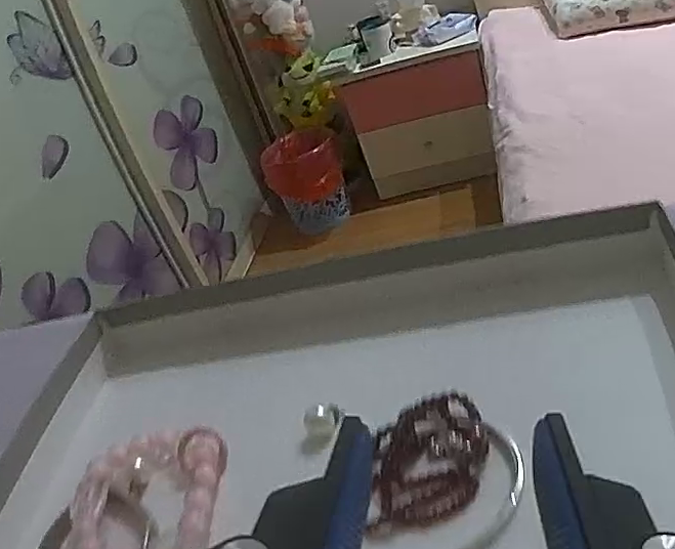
**Quick one: the spot at <29, 537> nearer the lens than the spot at <272, 130>?**
yes

**Now determine: the spot at <370, 155> or the spot at <33, 321>, which is farther from the camera? Tell me briefly.**
The farther one is the spot at <370, 155>.

**Kindly provide the distance between the spot at <29, 537> and the spot at <370, 155>. Tell me briefly.**
Best guess: 1.84 m.

**The spot at <490, 154> is how far from the camera? Tell me briefly.**
I'd estimate 1.91 m.

**Which is at a greater distance from the camera, the spot at <432, 219> or the spot at <436, 336>? Tell me briefly.**
The spot at <432, 219> is more distant.

**What's the straight distance from the spot at <33, 321> over to the spot at <490, 154>? Tell me briefly.**
Looks like 1.40 m.

**how far is the spot at <272, 130> from the spot at <432, 219> in real life
Tell me briefly.**
My estimate is 0.77 m.

